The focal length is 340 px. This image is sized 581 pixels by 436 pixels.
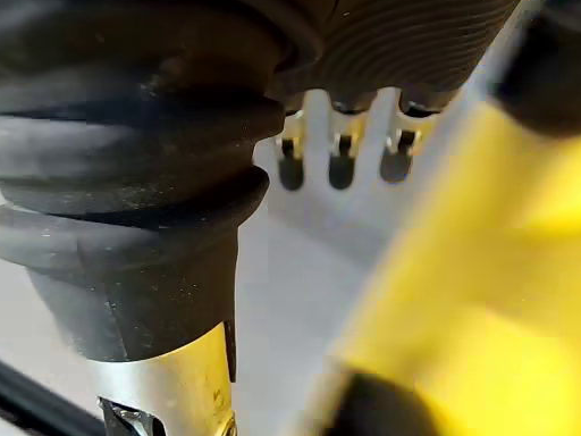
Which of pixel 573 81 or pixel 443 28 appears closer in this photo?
pixel 443 28

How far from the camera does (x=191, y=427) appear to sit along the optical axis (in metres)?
0.072

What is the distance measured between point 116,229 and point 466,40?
0.074 m

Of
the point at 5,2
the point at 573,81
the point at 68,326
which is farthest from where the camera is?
the point at 573,81

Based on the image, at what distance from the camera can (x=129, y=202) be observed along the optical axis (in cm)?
5.1

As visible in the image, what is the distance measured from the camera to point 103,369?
6.4 cm

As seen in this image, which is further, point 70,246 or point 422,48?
point 422,48

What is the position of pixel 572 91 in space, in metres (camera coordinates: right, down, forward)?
(0.110, -0.050, 0.132)

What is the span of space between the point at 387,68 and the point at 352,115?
0.036m

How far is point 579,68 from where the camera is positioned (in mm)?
128

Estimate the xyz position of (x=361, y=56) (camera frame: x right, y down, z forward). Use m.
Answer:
(0.016, -0.035, 0.075)

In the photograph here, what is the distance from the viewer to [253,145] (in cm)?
6.2

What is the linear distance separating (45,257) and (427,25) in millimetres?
76

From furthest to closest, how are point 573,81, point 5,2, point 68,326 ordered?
point 573,81, point 68,326, point 5,2

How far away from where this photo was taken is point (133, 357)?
6.2cm

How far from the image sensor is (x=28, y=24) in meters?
0.037

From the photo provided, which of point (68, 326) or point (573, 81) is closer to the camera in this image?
point (68, 326)

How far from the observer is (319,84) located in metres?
0.089

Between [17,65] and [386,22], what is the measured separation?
59 mm

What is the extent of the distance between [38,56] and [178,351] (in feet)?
0.169

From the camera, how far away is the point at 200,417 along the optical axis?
73 millimetres

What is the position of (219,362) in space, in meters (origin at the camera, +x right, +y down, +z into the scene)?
(-0.015, 0.031, 0.074)
